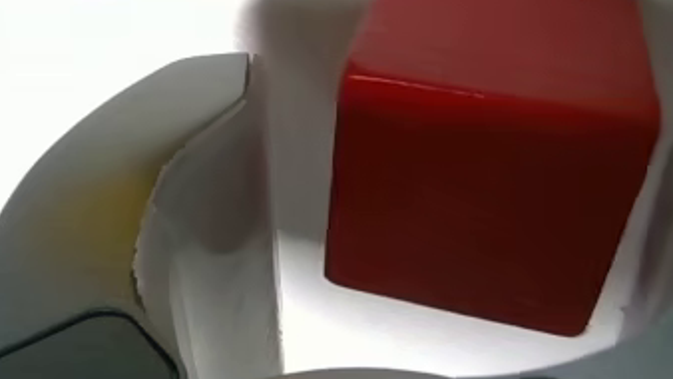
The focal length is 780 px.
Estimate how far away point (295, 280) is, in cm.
18.3
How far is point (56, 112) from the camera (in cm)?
17.7
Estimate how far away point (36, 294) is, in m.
0.077
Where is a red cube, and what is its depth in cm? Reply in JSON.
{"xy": [492, 144], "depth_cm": 9.9}
